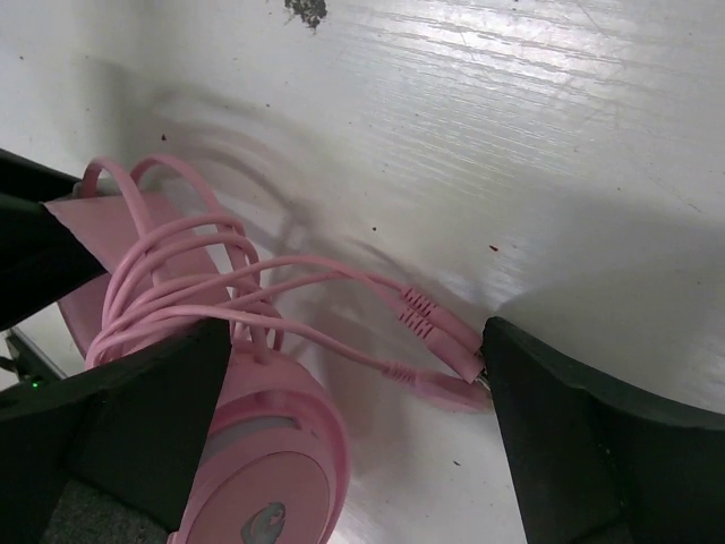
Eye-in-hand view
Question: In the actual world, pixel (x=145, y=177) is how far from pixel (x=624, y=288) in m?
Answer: 0.236

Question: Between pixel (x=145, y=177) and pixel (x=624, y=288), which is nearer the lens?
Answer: pixel (x=624, y=288)

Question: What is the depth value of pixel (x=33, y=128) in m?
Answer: 0.308

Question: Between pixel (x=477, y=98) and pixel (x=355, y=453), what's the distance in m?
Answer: 0.174

